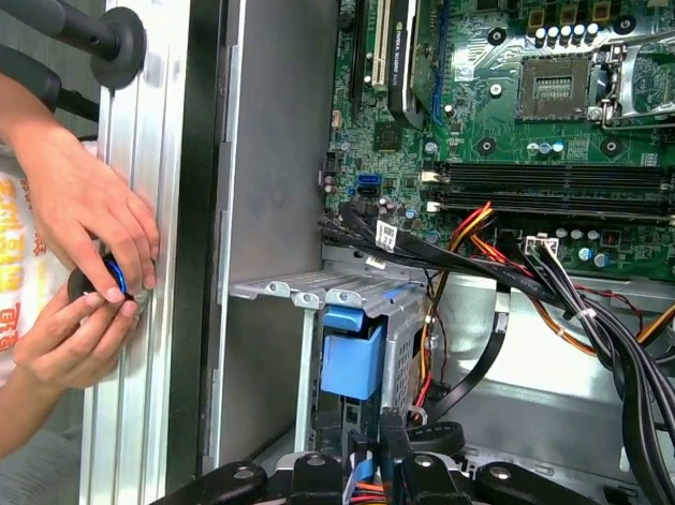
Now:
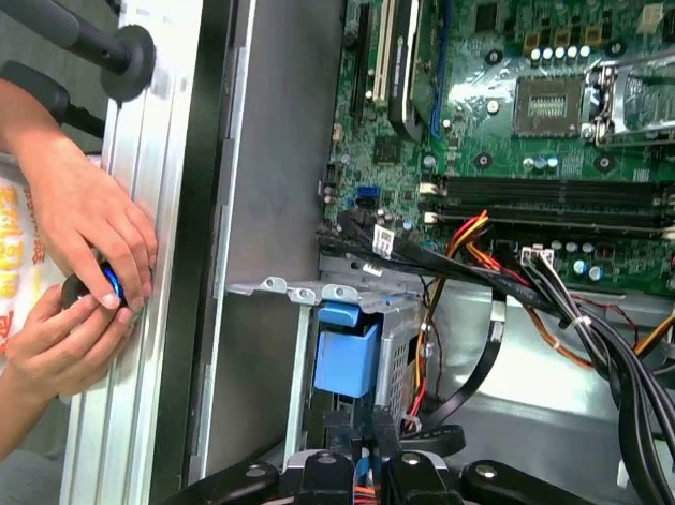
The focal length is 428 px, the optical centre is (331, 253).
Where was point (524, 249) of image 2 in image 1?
[528, 237]
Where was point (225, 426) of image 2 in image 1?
[235, 421]
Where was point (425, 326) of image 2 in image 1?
[429, 318]
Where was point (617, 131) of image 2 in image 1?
[625, 113]
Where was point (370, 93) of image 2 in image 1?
[369, 78]
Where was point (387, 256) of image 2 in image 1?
[391, 250]
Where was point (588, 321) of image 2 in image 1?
[593, 313]
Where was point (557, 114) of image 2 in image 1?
[563, 96]
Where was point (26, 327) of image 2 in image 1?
[34, 322]
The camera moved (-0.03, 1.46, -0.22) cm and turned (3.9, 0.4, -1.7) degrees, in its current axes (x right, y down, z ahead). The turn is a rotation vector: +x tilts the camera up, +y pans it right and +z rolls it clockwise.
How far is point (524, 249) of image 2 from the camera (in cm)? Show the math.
In image 1: (528, 237)
Lens distortion: small
With the camera's turn undone = (528, 237) rotated by (-3.9, -0.4, 1.7) degrees = (524, 272)
Disparity in y = 272 - 249 = 23 px
Pixels from centre = 272 - 253 = 19 px
Depth = (focal length * move down - pixels from centre * move ahead) / disparity = (428 * 1.46 - 19 * (-0.22)) / 23 = (624.88 - (-4.18)) / 23 = 629.06 / 23 = 27.4 cm
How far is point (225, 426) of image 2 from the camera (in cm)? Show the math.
In image 1: (235, 421)
Lens distortion: small
With the camera's turn undone = (235, 421) rotated by (-3.9, -0.4, 1.7) degrees = (223, 453)
Disparity in y = 453 - 426 = 27 px
Pixels from centre = 453 - 253 = 200 px
Depth = (focal length * move down - pixels from centre * move ahead) / disparity = (428 * 1.46 - 200 * (-0.22)) / 27 = (624.88 - (-44)) / 27 = 668.88 / 27 = 24.8 cm
